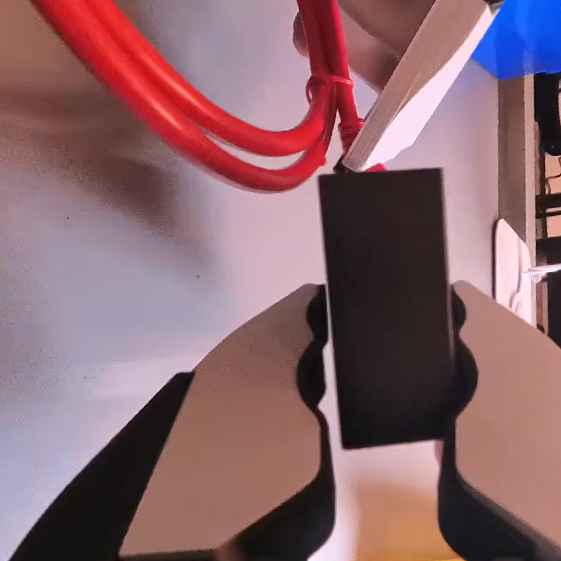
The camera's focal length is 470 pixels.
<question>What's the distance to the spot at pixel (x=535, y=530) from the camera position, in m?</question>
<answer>0.055 meters</answer>
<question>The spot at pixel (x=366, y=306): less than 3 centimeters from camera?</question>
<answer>nope</answer>
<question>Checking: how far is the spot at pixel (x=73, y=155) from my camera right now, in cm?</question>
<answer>14.2 centimeters</answer>
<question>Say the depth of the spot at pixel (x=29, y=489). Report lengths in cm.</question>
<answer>12.4 centimeters</answer>
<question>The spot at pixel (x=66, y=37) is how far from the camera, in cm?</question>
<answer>8.6 centimeters</answer>
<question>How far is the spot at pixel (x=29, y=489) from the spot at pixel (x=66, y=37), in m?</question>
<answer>0.099 meters</answer>
